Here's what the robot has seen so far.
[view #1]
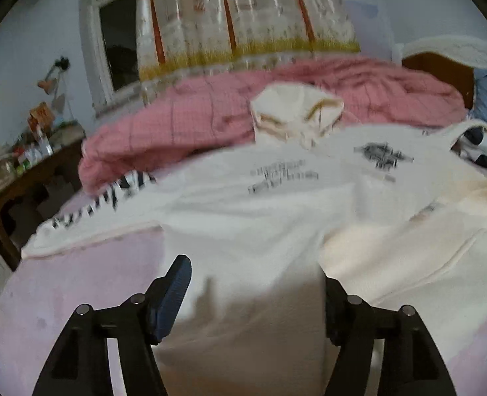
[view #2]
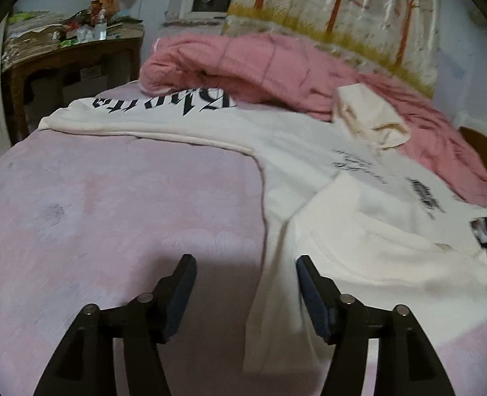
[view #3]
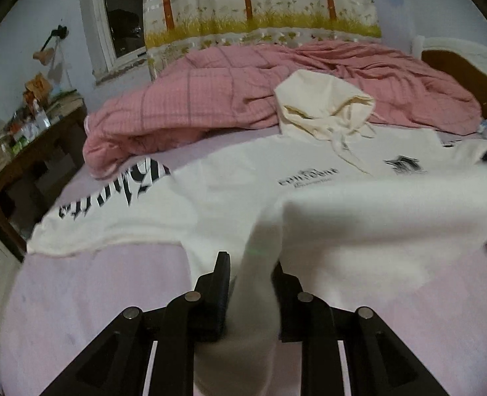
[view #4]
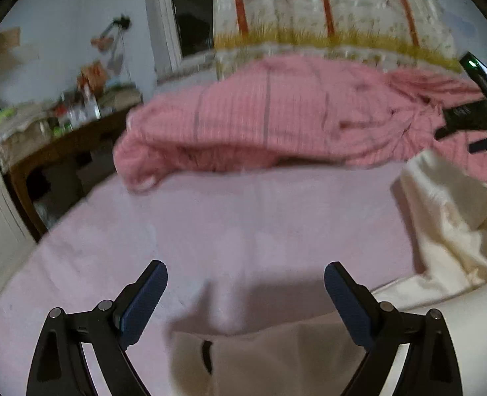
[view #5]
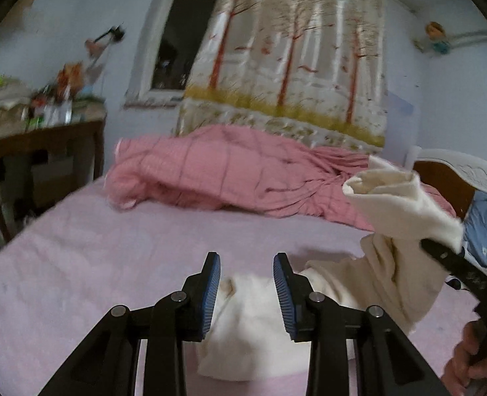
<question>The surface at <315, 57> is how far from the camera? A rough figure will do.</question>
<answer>96 cm</answer>
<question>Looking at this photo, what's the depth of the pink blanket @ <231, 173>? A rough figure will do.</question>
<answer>55 cm</answer>
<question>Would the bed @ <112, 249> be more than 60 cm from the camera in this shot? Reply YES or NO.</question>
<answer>NO</answer>
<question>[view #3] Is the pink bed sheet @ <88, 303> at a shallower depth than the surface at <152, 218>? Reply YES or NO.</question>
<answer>YES</answer>
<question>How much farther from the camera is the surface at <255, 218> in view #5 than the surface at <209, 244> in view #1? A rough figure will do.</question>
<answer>38 cm</answer>
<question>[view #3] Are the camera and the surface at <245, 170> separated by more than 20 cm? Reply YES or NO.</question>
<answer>YES</answer>
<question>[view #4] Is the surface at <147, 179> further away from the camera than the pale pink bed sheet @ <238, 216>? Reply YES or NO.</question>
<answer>YES</answer>
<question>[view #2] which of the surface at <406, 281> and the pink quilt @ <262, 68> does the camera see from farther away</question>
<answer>the pink quilt @ <262, 68></answer>
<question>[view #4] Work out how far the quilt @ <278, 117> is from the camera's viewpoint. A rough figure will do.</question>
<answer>31 cm</answer>
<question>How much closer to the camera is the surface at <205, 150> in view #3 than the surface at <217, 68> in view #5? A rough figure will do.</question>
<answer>49 cm</answer>
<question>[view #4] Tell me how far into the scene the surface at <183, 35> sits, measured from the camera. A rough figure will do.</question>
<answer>98 cm</answer>
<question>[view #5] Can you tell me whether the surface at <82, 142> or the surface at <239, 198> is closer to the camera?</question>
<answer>the surface at <239, 198></answer>
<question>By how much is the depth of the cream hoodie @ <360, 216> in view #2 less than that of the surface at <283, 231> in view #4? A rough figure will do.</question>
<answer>4 cm</answer>
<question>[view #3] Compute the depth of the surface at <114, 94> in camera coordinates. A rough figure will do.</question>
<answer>97 cm</answer>
